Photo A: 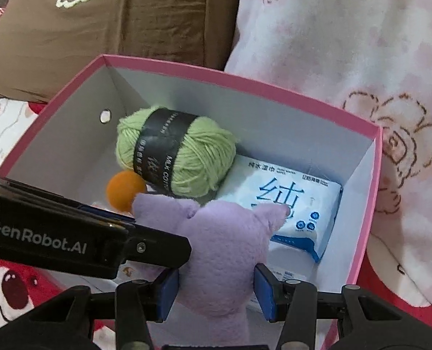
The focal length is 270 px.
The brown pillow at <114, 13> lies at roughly 251 mm from the camera.
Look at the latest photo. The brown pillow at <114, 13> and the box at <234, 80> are 171 mm apart.
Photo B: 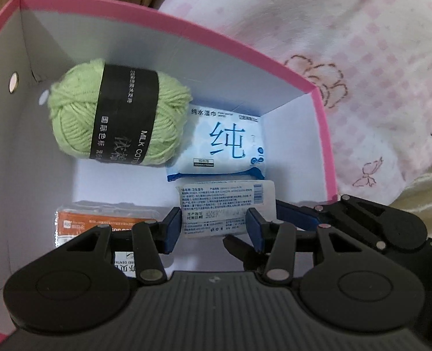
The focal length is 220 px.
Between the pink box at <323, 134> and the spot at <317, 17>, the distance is 115 mm.
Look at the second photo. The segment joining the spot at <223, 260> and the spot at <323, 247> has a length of 163 mm.
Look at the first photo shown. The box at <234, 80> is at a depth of 213 mm.
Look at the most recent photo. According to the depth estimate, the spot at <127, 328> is 41 mm from the camera.
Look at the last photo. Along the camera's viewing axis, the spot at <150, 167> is 196 mm out.
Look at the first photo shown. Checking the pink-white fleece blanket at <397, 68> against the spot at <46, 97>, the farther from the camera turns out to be the spot at <46, 97>.
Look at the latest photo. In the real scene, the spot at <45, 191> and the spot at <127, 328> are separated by 159 mm, point to point.
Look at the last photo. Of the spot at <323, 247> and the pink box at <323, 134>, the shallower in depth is the spot at <323, 247>.
